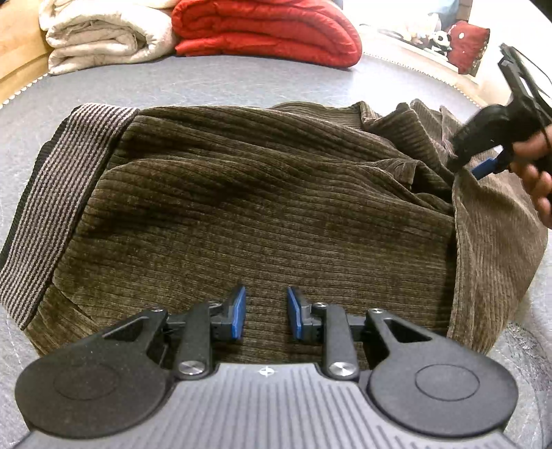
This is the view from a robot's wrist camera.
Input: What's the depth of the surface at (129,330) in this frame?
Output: 8.1 cm
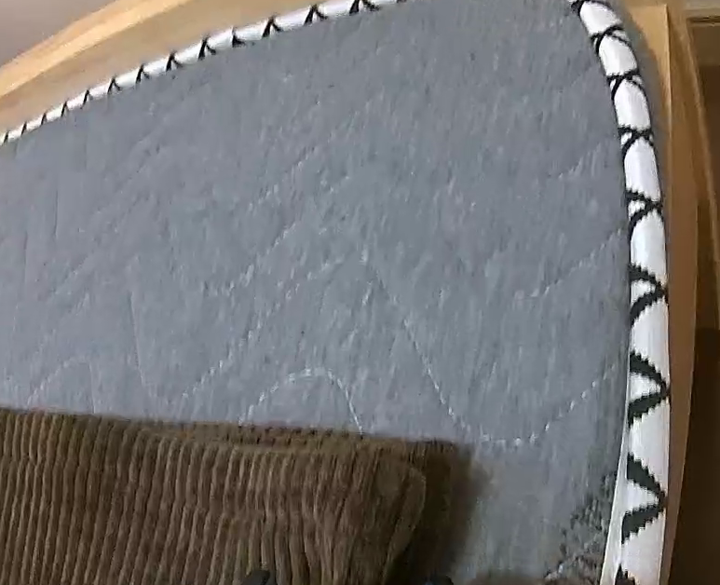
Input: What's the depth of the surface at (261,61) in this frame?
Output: 42.1 cm
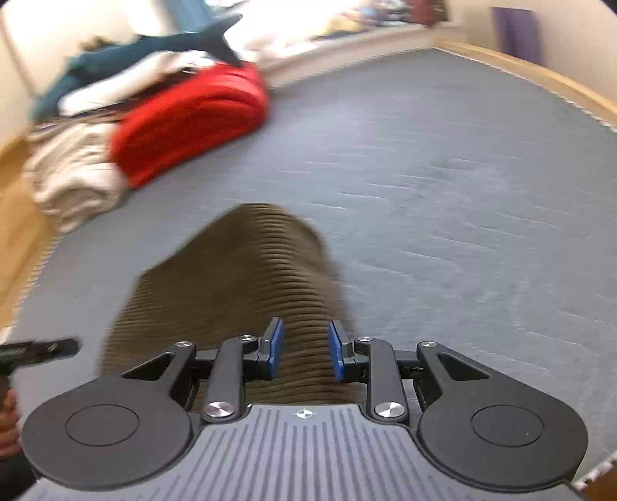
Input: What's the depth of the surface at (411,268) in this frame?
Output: 33.6 cm
